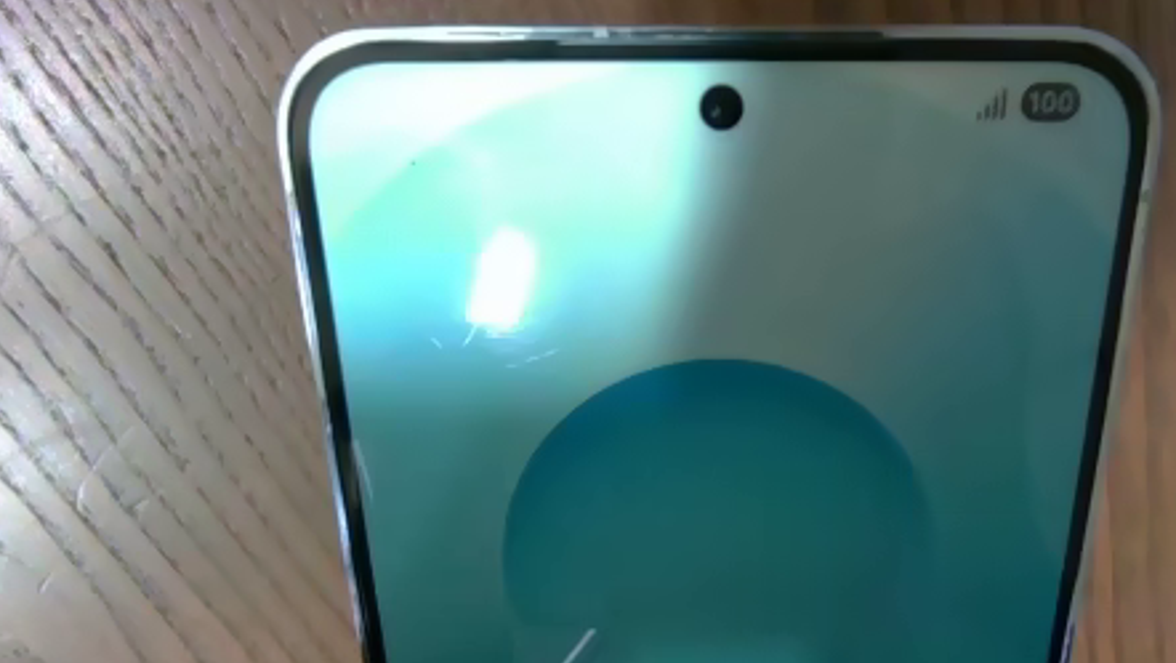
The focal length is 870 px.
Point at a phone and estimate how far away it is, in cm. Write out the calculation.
Position in the image: (714, 270)
Edges: (333, 471), (1094, 471)
Size in the image = 1094 - 333 = 761 px
Physical size ~ 7.0 cm
Depth = focal length * physical size / size in the image = 870 * 7.0 / 761 = 8.0 cm
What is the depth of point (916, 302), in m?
0.074
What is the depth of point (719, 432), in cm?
7.8
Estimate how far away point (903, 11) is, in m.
0.174
